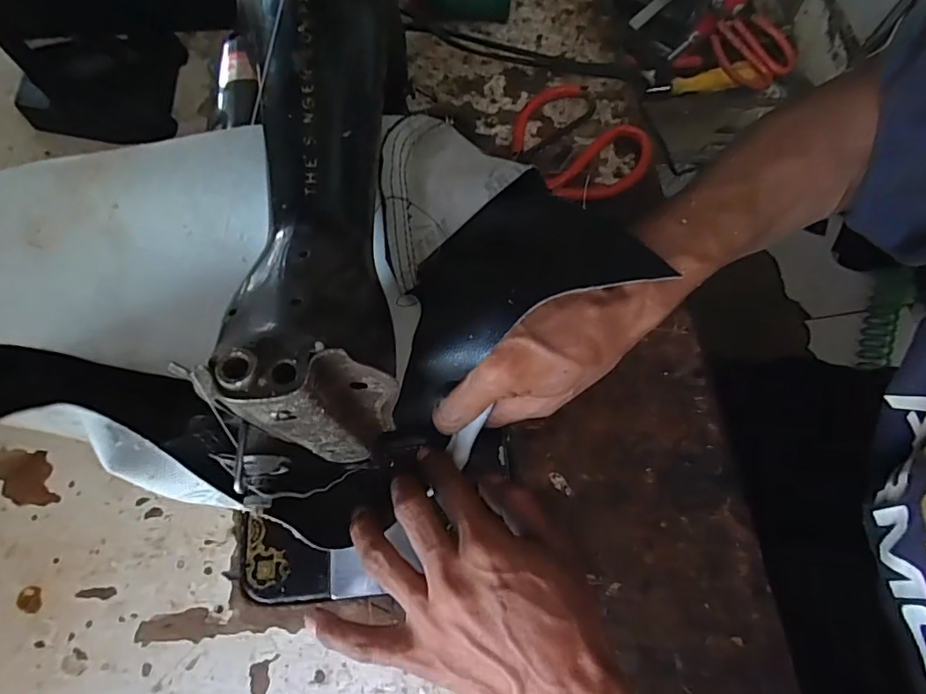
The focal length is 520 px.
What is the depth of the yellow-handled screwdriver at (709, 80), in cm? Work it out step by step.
Edges: (648, 93), (751, 66)
Actual span across the view ≈ 12.1 cm
Span in pixels = sqrt((751 - 648)^2 + (93 - 66)^2) = 106 px
Depth = focal length * actual span / span in pixels = 520 * 12.1 / 106 = 59.4 cm
